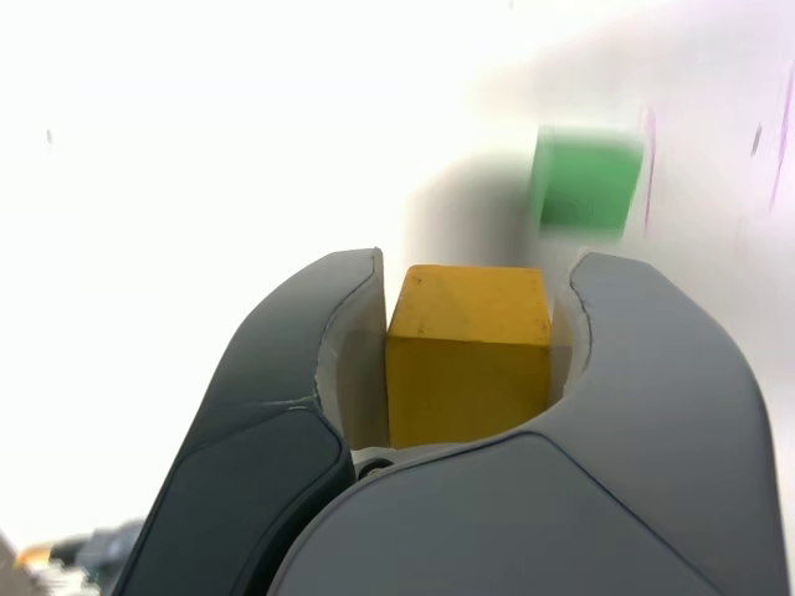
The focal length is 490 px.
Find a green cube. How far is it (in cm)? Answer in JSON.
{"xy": [584, 179], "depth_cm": 21.9}
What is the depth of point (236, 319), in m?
0.323
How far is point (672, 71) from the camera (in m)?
0.229
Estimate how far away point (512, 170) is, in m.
0.259
